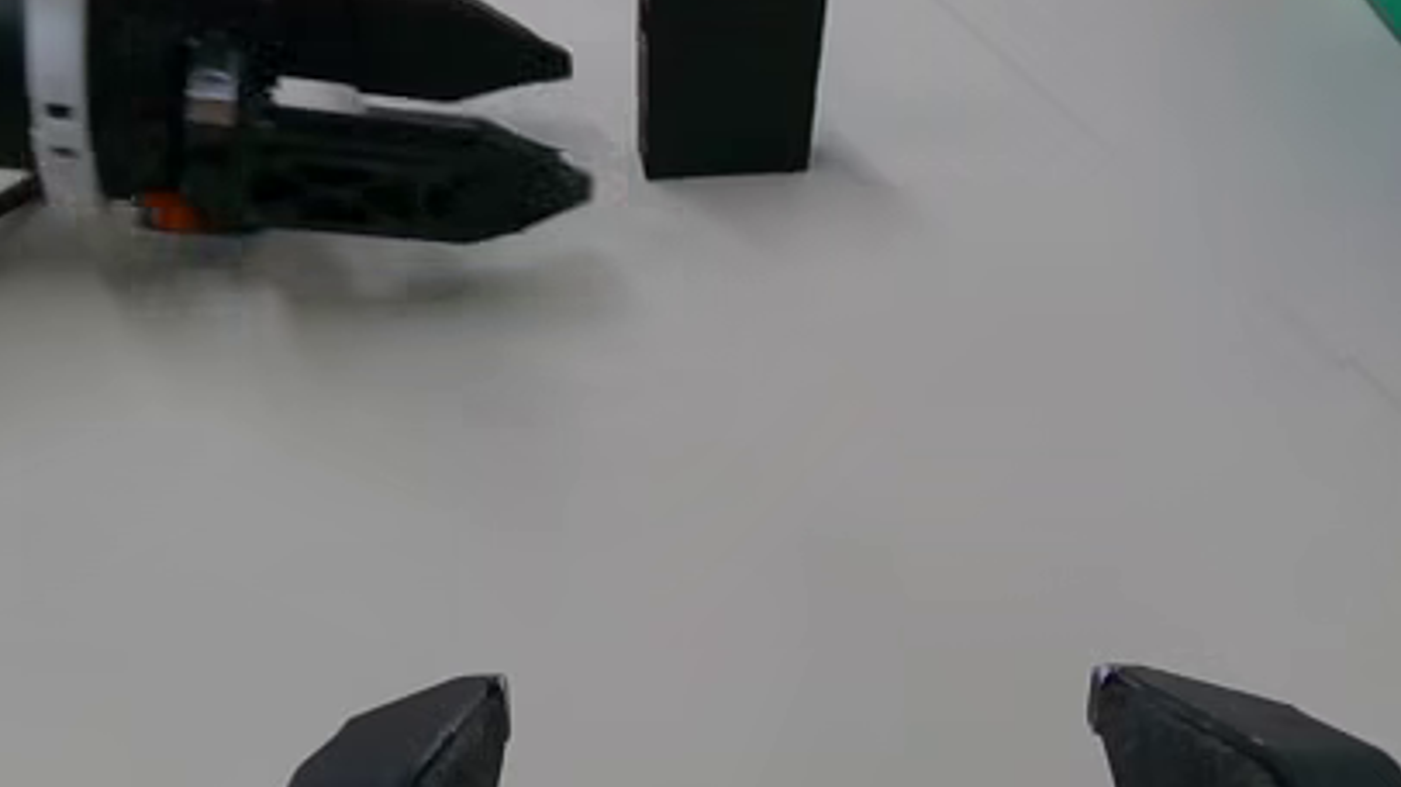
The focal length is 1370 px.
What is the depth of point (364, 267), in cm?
32.1
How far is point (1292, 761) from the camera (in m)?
0.078
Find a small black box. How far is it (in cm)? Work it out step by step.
Pixel: (733, 8)
Endpoints: (640, 56), (819, 56)
Apparent size = 819 − 640 = 179 px
True size ≈ 4.4 cm
Distance = focal length × true size / apparent size = 1370 × 4.4 / 179 = 33.7 cm
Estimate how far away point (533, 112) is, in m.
0.374
